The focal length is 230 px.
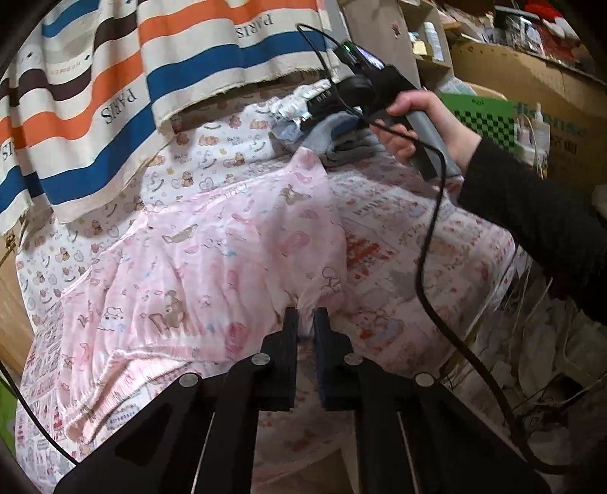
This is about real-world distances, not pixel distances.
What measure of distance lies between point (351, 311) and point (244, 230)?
13.7cm

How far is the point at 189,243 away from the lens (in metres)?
0.254

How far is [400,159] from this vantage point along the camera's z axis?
0.717 feet

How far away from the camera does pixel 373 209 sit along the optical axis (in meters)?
0.235

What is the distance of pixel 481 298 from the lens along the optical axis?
0.133 m

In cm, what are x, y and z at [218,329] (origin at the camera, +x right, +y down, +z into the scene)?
(-5.4, 4.9, 13.8)

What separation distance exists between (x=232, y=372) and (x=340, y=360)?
4.0 cm

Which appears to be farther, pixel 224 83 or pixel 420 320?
pixel 224 83

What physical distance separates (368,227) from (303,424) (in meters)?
0.173

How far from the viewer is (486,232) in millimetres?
172

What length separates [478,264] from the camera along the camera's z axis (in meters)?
0.148

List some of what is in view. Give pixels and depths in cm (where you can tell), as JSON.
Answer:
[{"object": "patterned bed sheet", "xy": [398, 266], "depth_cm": 17.1}, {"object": "striped cloth", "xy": [151, 95], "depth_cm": 28.4}, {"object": "black cable", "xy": [420, 282]}]

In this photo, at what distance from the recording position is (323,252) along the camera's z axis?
0.601ft

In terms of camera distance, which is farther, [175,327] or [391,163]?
[391,163]

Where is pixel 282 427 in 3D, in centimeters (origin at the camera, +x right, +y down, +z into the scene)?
(-1.0, 8.9, 9.5)

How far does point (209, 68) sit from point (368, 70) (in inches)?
13.48

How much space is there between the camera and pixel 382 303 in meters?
0.148

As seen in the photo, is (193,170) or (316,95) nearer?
(316,95)
